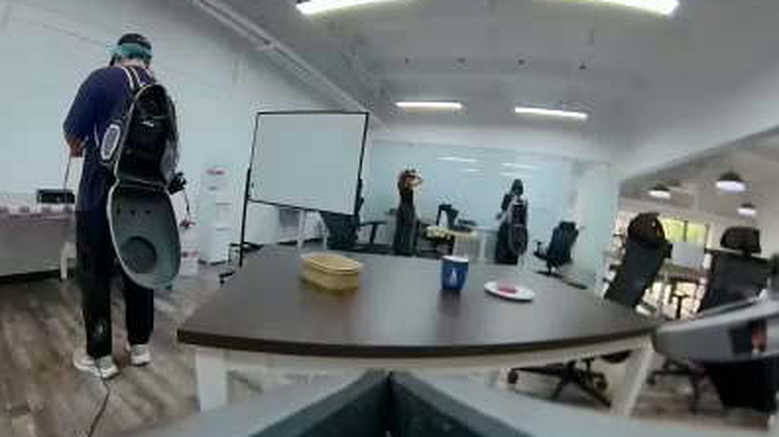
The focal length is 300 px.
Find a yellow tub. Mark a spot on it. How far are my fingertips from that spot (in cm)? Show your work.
Where the fingertips would meet: at (400, 361), depth ≈ 11.0 cm
Yellow tub: at (331, 272), depth ≈ 72.4 cm
Ahead = object depth − fingertip depth = 72.4 − 11.0 = 61.4 cm
Right of the fingertips ≈ -12.7 cm
Down from the fingertips ≈ 6.4 cm
Total distance = √(ahead² + right² + down²) = √(61.4² + (-12.7)² + 6.4²) = 63.0 cm
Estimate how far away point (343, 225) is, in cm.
310.8
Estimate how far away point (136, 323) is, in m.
1.321
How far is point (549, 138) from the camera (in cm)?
564.3
